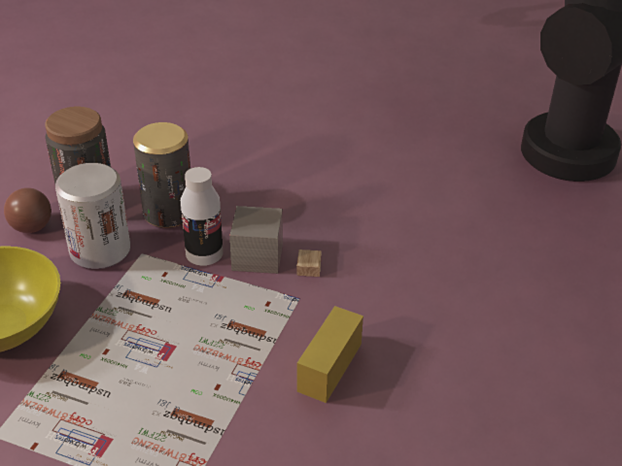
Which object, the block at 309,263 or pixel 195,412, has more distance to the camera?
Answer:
block at 309,263
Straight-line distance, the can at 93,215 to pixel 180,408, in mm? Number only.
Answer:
253
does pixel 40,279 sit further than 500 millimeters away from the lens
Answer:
Yep.
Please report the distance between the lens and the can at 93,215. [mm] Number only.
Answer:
1019
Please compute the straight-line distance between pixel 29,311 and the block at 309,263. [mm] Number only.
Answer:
326
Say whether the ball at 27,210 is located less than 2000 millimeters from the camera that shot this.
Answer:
Yep.
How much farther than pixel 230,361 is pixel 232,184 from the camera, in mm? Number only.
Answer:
244
